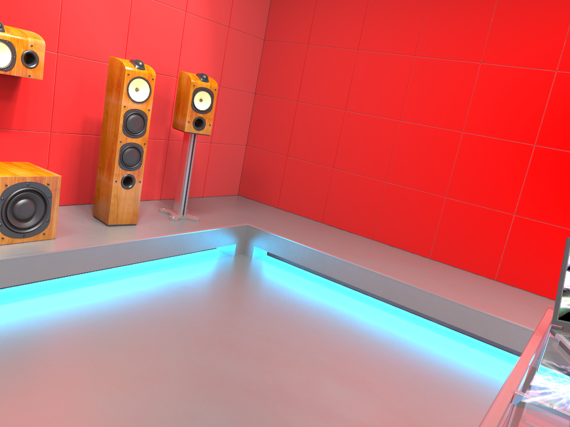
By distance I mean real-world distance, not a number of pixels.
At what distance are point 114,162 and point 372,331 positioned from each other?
1.88 metres

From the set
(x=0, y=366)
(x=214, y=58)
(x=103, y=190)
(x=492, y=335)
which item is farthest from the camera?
(x=214, y=58)

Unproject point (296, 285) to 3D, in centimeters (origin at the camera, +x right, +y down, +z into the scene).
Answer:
(8, 51, 346)

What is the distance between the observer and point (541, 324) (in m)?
1.53

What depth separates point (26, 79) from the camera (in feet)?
9.78

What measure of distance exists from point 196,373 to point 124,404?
1.19 ft

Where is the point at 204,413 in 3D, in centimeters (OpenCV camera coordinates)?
(-31, 77, 190)

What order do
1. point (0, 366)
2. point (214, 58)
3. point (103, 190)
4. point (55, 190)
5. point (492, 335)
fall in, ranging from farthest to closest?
1. point (214, 58)
2. point (103, 190)
3. point (492, 335)
4. point (55, 190)
5. point (0, 366)

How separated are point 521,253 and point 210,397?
2512 mm

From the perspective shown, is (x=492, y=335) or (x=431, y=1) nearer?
(x=492, y=335)

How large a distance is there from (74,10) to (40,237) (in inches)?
57.8

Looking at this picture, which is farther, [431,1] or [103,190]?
[431,1]

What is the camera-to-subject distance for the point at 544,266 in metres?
3.41

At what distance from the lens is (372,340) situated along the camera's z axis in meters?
2.82

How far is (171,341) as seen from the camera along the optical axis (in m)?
2.39

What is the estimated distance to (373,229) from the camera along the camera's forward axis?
4.12 metres

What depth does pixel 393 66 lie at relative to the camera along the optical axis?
3924 millimetres

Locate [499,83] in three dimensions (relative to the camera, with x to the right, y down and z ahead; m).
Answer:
(1.52, -0.92, 3.49)

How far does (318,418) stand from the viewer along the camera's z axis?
78.8 inches

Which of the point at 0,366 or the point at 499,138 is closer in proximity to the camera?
the point at 0,366

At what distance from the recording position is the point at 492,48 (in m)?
3.50

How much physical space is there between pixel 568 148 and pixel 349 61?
1798mm

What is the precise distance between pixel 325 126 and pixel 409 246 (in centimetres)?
126
